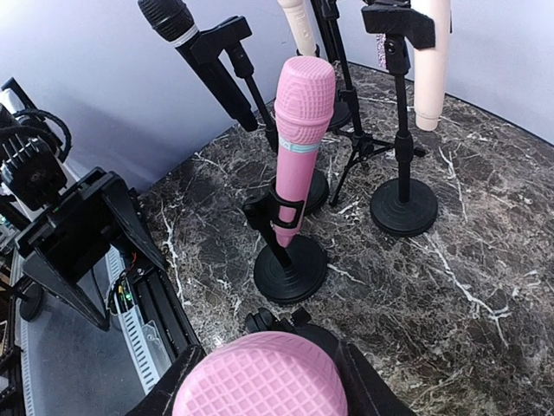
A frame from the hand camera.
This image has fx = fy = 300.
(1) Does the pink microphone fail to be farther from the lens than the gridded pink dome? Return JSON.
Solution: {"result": "no"}
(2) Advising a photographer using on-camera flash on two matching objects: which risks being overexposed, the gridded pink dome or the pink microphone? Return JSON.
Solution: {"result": "the gridded pink dome"}
